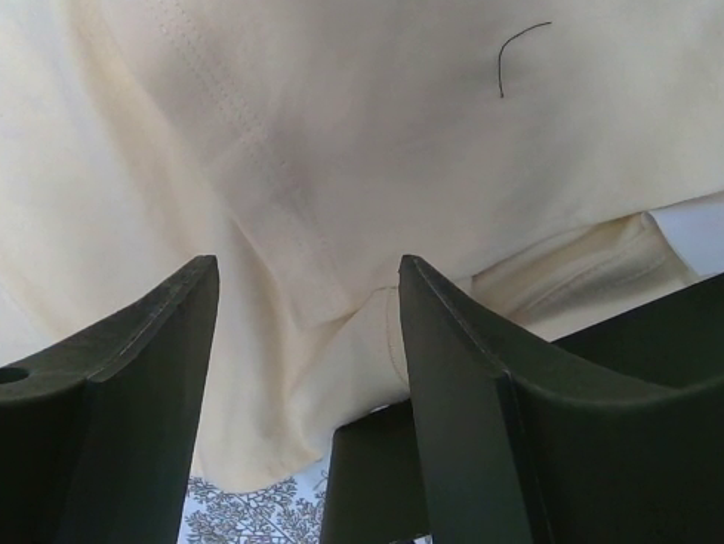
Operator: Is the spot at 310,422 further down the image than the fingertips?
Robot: yes
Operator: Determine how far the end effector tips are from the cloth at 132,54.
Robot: 3.6 in
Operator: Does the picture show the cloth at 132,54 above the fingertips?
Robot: yes
